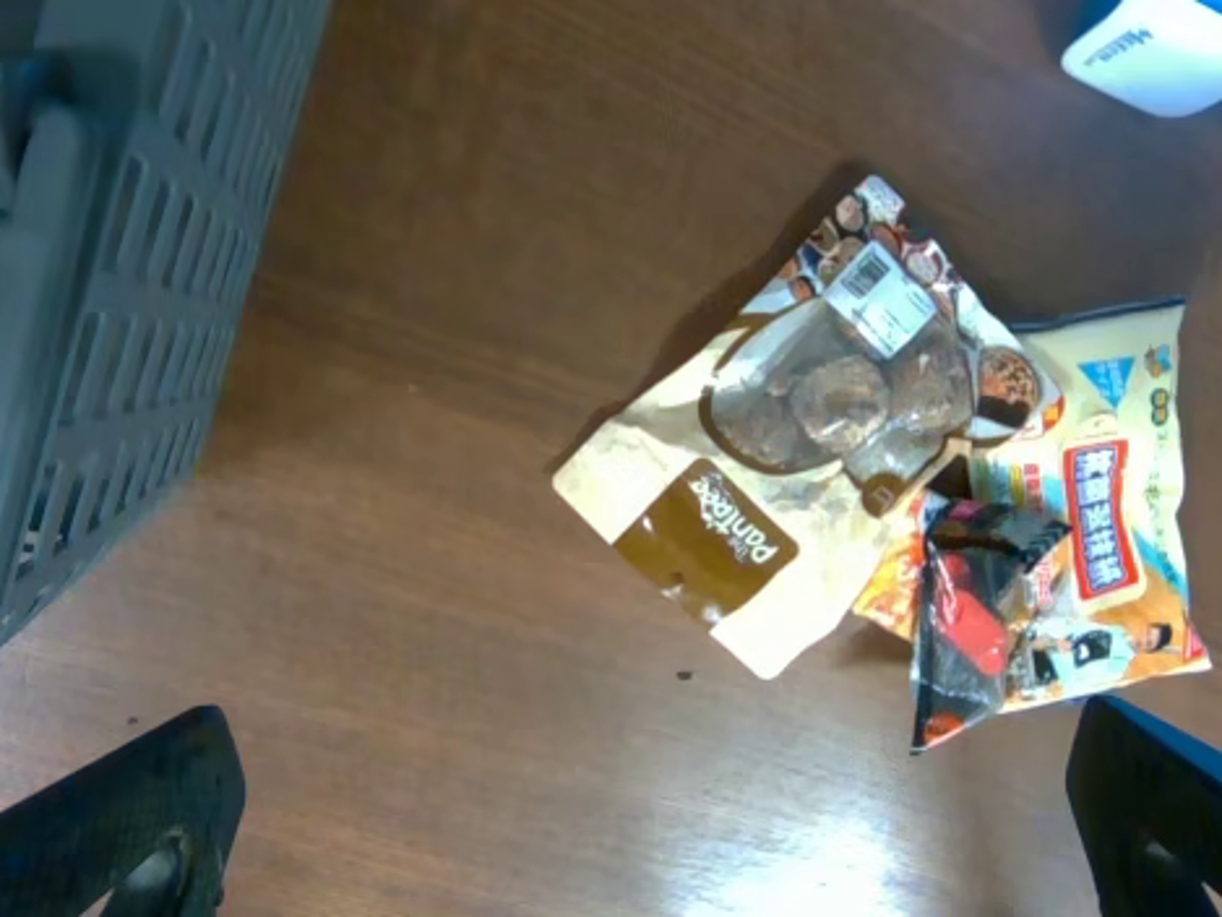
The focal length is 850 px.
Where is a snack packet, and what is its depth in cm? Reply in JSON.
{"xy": [743, 483], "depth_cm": 41.7}
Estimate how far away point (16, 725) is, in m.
0.387
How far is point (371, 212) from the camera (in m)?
0.401
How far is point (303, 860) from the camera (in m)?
0.420
